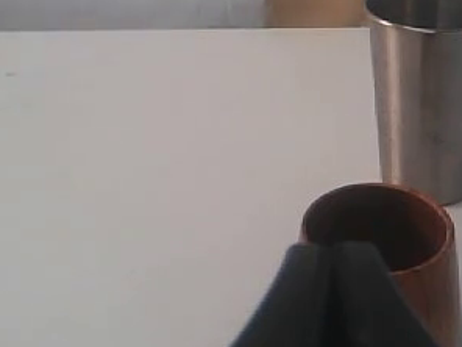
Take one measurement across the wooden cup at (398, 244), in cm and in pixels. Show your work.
Real size ≈ 7.3 cm
Endpoints: (330, 192), (458, 290)
Size in pixels = √((458 − 330)² + (290 − 192)²) = 161 px
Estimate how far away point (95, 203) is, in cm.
48.4
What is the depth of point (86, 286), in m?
0.415
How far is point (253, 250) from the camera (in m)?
0.440
